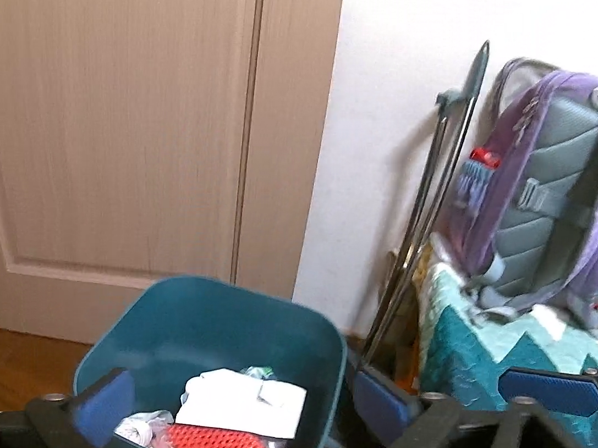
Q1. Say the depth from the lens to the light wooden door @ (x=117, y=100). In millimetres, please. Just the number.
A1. 640

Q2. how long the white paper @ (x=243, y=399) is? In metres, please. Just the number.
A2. 0.132

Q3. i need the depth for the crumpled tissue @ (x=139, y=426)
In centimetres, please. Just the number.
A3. 44.4

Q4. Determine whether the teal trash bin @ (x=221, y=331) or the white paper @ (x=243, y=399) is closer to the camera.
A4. white paper

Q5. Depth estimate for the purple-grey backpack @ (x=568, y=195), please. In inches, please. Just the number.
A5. 18.5

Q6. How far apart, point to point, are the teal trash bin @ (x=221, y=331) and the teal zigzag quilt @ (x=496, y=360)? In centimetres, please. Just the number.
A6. 39.8

